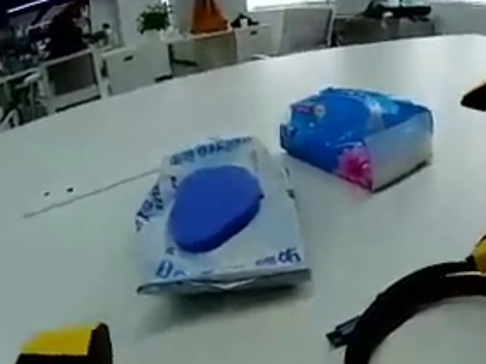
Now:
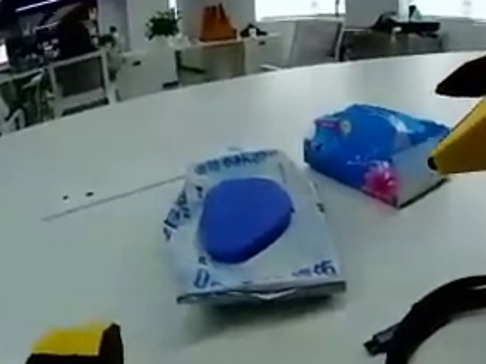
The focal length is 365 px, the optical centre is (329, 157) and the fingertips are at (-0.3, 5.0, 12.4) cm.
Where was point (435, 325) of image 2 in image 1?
[403, 316]
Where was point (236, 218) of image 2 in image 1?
[205, 207]
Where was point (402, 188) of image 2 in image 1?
[377, 171]
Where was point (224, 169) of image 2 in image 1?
[198, 158]
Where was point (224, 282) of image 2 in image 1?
[186, 272]
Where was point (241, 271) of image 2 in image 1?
[205, 260]
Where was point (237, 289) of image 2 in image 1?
[198, 279]
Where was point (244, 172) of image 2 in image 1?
[218, 160]
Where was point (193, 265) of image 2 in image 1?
[159, 255]
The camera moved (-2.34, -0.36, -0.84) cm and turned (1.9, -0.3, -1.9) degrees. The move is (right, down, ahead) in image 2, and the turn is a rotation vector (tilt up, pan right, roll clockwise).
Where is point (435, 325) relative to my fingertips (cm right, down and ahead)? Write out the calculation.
In image 1: (403, 316)
Lens distortion: too large to triangulate
Estimated depth ≈ 19.2 cm
Right of the camera ≈ 6.3 cm
Down from the camera ≈ 9.9 cm
Offset = (right, down, depth) - fingertips = (6.3, 9.9, 19.2) - (-0.3, 5.0, 12.4) = (6.6, 4.9, 6.8) cm
Between the fingers? no
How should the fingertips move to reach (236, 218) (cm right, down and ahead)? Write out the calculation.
In image 1: (205, 207)
Lens distortion: too large to triangulate
Estimated depth ≈ 27.8 cm
Right of the camera ≈ -7.3 cm
Down from the camera ≈ 4.8 cm
Offset = (right, down, depth) - fingertips = (-7.3, 4.8, 27.8) - (-0.3, 5.0, 12.4) = (-7.0, -0.2, 15.4) cm
Between the fingers? no
